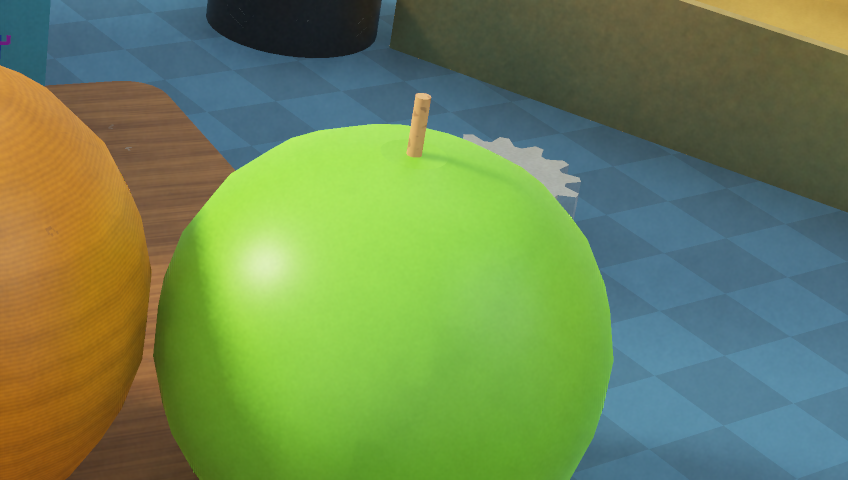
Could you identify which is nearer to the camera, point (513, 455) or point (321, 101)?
point (513, 455)

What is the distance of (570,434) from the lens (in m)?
0.324

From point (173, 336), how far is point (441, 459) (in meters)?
0.048

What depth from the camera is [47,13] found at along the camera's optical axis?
16.36 inches

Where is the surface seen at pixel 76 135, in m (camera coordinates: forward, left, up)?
(0.319, 0.054, 0.016)

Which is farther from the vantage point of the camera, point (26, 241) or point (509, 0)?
point (509, 0)

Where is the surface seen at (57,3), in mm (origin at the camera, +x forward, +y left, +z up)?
(553, 99, 64)

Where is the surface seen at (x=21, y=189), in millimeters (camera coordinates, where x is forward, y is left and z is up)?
(301, 59, 7)

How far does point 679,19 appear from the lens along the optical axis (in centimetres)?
51.3

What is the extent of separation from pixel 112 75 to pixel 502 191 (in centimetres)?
21.4

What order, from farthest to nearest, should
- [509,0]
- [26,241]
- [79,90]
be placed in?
[509,0], [79,90], [26,241]

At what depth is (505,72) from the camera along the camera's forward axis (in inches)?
21.40

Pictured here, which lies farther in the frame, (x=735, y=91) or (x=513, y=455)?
(x=735, y=91)

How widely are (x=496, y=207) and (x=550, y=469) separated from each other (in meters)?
0.042

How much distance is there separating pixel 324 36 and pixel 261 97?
0.115 feet

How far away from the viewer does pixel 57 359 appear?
303 millimetres

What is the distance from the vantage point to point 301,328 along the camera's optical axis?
0.307m

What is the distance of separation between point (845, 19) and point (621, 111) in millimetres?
130

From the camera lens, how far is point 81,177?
313mm

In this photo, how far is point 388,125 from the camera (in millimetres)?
341

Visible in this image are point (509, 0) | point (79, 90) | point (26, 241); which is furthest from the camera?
point (509, 0)

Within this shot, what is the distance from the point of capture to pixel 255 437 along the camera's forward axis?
313mm
